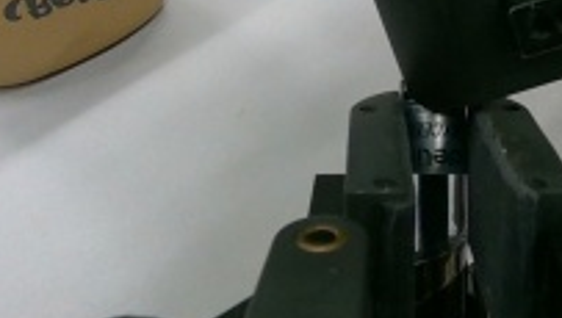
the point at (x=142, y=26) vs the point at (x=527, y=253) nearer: the point at (x=527, y=253)
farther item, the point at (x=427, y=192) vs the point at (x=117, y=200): the point at (x=117, y=200)
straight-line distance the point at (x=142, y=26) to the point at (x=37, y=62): 40 millimetres
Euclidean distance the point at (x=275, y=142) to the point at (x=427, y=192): 109 millimetres
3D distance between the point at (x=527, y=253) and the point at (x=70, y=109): 180 millimetres
